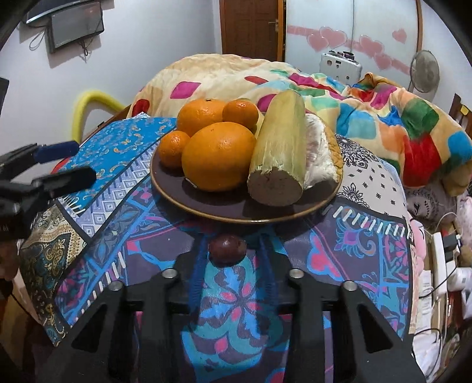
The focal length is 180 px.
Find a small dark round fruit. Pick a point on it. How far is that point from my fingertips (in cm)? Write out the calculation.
Where the fingertips would meet: at (232, 245), depth ≈ 12.9 cm
Small dark round fruit: at (227, 247), depth ≈ 11.3 cm
Forward = object depth - fingertip depth = 11.3 - 12.9 = -1.6 cm
Right of the fingertips ≈ -0.3 cm
Down from the fingertips ≈ -0.3 cm
Total distance = sqrt(forward^2 + right^2 + down^2) = sqrt((-1.6)^2 + (-0.3)^2 + (-0.3)^2) = 1.7 cm
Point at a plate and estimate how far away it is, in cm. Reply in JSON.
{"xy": [224, 206], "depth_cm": 13.4}
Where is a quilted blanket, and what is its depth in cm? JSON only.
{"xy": [369, 97], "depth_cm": 58.8}
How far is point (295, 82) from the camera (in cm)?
65.6
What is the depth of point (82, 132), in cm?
86.6
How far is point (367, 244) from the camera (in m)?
0.115
